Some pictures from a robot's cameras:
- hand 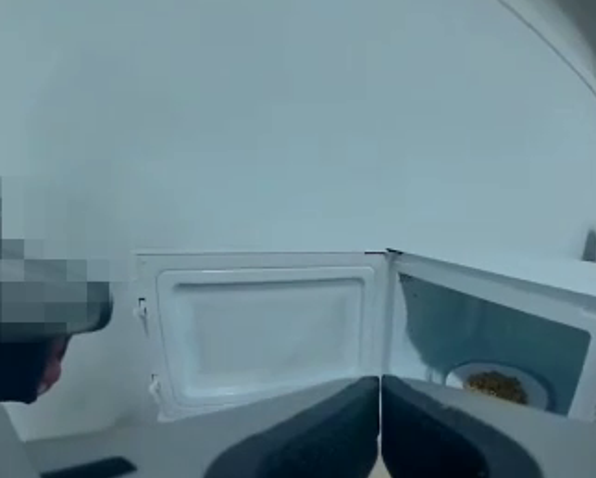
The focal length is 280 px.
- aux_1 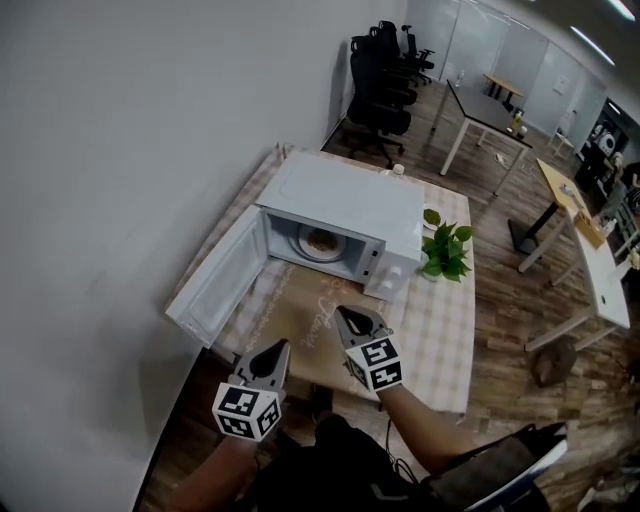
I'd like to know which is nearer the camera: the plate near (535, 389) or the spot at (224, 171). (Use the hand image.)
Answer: The plate near (535, 389)
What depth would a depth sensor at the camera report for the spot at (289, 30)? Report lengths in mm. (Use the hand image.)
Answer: 665 millimetres
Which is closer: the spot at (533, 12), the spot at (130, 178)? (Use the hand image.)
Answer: The spot at (130, 178)
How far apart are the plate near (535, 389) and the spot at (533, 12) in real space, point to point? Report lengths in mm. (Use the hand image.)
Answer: 1827 millimetres
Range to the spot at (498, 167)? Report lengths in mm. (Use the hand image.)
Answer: 912 millimetres
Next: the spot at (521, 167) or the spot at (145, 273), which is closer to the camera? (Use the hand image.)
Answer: The spot at (145, 273)
